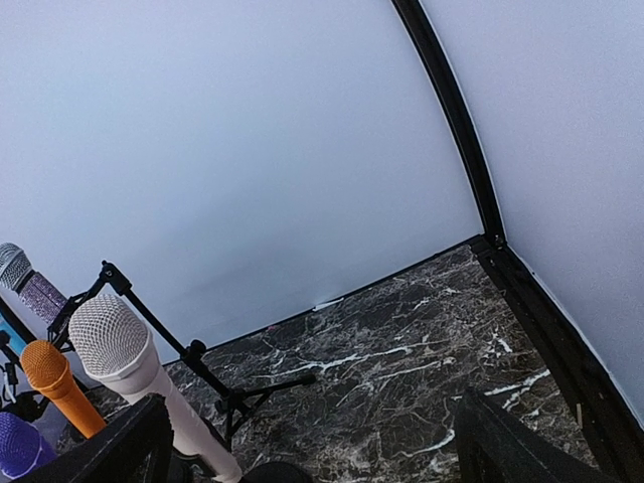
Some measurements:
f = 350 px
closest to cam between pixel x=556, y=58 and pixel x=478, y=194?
Closer: pixel x=556, y=58
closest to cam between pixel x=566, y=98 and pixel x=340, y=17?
Closer: pixel x=566, y=98
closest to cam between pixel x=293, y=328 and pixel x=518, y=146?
Closer: pixel x=518, y=146
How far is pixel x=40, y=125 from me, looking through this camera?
About 49.1 centimeters.
